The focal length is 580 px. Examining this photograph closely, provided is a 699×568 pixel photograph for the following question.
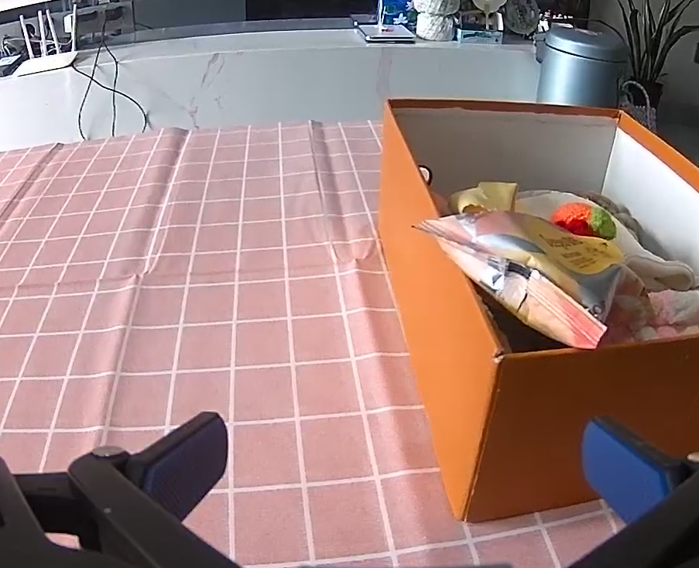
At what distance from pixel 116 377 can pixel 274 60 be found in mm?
1356

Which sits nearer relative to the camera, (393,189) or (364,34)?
(393,189)

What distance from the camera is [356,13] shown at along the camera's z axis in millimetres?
1706

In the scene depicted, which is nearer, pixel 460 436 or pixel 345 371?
pixel 460 436

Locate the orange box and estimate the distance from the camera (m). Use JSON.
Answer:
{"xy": [649, 389], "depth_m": 0.222}

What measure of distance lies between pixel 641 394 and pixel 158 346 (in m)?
0.296

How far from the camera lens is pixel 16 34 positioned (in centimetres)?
155.6

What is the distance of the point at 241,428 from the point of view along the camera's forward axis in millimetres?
321

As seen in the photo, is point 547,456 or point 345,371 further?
point 345,371

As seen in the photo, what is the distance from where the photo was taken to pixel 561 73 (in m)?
1.437

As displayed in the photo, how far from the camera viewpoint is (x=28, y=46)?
153.0 centimetres

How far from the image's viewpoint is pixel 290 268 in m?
0.453

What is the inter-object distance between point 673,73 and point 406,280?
2141 millimetres

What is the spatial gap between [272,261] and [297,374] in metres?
0.131

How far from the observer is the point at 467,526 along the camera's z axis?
0.876ft

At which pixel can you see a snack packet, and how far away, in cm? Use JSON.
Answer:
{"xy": [539, 265], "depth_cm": 21.9}

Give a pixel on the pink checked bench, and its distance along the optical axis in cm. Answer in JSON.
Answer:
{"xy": [145, 257], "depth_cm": 46.5}

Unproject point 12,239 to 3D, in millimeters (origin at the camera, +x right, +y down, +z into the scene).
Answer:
(-327, -42, 493)

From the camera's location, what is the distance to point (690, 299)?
0.928 feet

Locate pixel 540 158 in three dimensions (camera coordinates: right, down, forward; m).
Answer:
(0.162, -0.108, 0.471)
